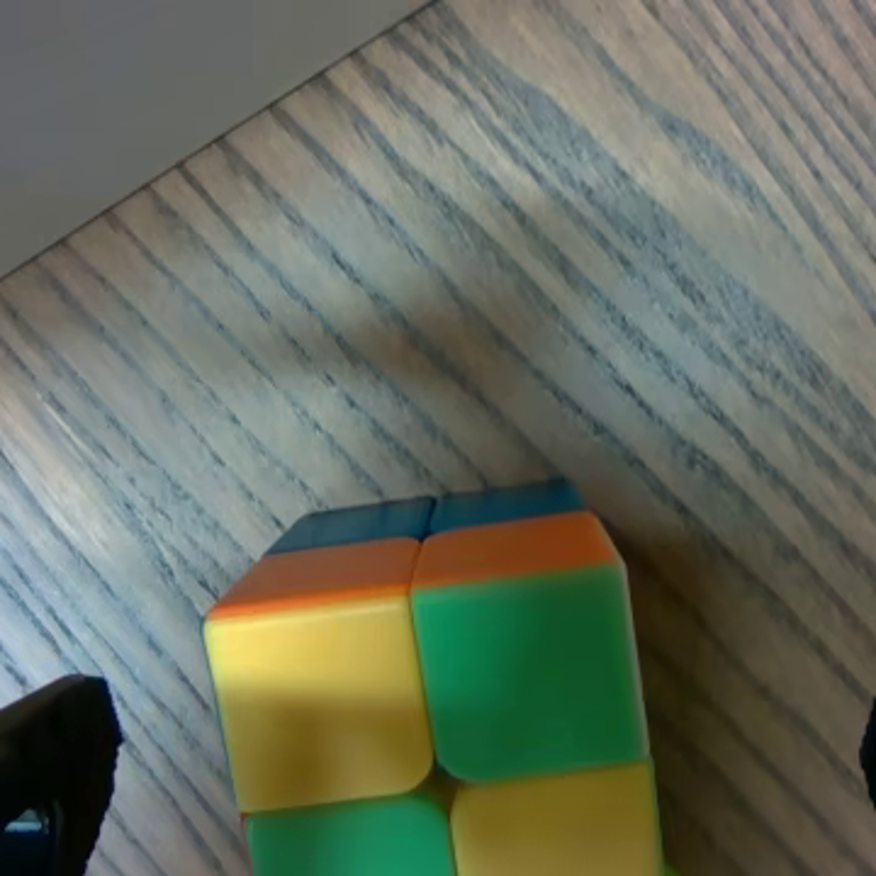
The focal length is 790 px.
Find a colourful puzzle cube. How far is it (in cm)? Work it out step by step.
Pixel: (419, 633)
Endpoints: (224, 726), (637, 674)
Apparent size = √((637 − 224)² + (726 − 674)²) = 416 px
Real size ≈ 4.8 cm
Depth = focal length × real size / apparent size = 790 × 4.8 / 416 = 9.1 cm
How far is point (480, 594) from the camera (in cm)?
8.9
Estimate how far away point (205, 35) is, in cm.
13.0
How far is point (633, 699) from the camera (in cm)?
9.0
